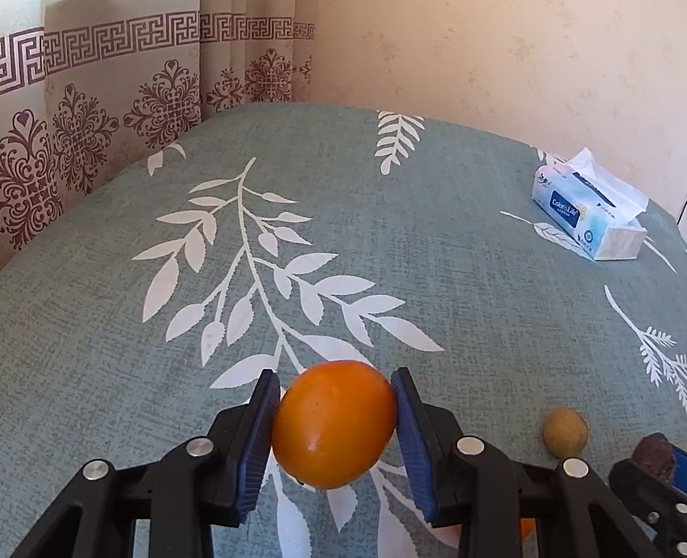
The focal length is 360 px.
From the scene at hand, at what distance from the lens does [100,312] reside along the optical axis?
18.2cm

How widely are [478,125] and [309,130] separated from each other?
77.3 cm

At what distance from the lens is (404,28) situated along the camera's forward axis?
847 millimetres

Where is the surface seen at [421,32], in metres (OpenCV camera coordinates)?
(0.230, -0.715, 0.847)

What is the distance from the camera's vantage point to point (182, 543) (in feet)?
0.149

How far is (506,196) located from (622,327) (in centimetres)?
19.7

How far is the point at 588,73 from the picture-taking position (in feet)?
2.605

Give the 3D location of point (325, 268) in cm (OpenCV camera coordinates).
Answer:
(-1.2, -0.7, 24.4)

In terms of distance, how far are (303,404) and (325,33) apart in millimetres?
1100

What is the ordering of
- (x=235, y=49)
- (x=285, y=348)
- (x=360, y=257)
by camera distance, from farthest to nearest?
(x=235, y=49) → (x=360, y=257) → (x=285, y=348)

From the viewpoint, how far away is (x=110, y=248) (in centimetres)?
22.2

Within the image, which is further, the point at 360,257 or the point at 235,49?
the point at 235,49

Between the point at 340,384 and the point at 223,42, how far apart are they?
560 mm

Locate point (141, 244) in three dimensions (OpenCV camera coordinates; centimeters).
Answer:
(-14.6, -2.5, 23.1)

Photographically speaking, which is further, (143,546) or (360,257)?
(360,257)

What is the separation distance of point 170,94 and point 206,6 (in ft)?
0.505

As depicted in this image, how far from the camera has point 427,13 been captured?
80.7 centimetres

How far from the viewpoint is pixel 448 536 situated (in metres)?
0.122

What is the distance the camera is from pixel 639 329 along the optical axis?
229mm

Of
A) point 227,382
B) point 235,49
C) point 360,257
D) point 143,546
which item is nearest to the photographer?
point 143,546

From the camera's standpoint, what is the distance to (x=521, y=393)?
0.600 ft

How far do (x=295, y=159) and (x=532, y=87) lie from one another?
92.2 cm

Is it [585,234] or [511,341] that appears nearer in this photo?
[511,341]
